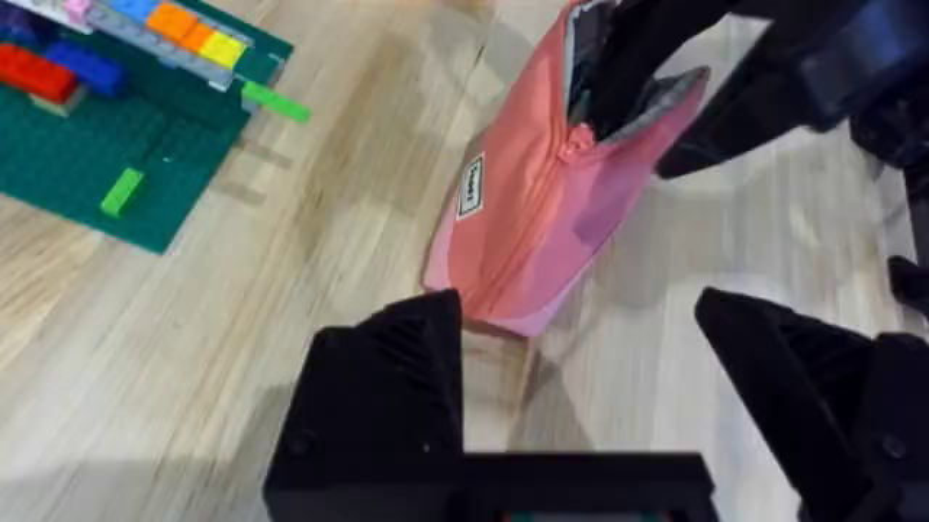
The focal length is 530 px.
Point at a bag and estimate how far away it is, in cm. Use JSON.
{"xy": [553, 183], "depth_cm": 24.9}
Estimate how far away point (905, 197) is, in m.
0.527
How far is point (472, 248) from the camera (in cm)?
27.5
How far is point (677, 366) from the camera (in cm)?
34.7
